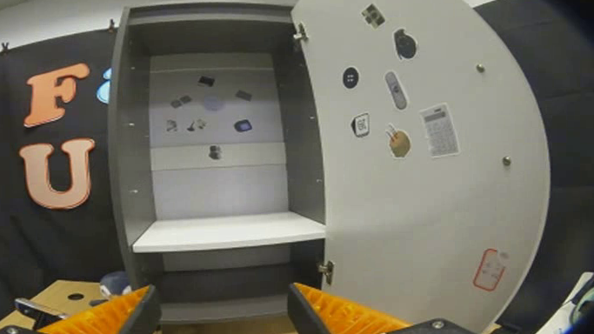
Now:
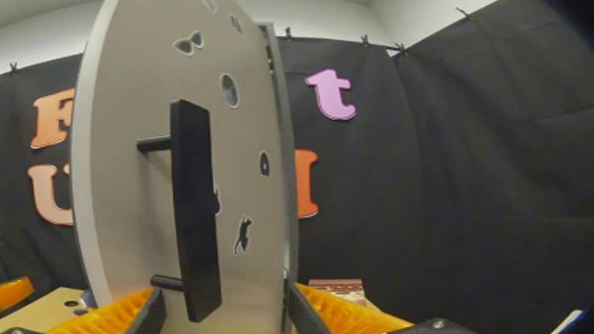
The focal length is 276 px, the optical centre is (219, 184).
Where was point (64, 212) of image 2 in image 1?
[61, 195]
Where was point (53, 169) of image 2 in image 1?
[49, 148]
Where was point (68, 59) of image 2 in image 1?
[66, 38]
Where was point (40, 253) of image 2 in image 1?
[31, 242]
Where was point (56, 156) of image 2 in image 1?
[52, 135]
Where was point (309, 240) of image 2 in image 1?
hidden
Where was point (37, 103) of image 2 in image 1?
[32, 80]
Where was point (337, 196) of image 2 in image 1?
hidden
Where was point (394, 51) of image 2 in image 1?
hidden
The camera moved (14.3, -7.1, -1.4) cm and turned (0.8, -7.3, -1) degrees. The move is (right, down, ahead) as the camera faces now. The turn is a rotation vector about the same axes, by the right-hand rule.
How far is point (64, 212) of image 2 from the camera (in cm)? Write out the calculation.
Same point in image 1: (61, 195)
Lens distortion: too large to triangulate
Depth ~ 88.6 cm
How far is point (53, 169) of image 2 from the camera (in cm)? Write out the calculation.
Same point in image 1: (49, 148)
Lens distortion: too large to triangulate
Depth ~ 88.1 cm
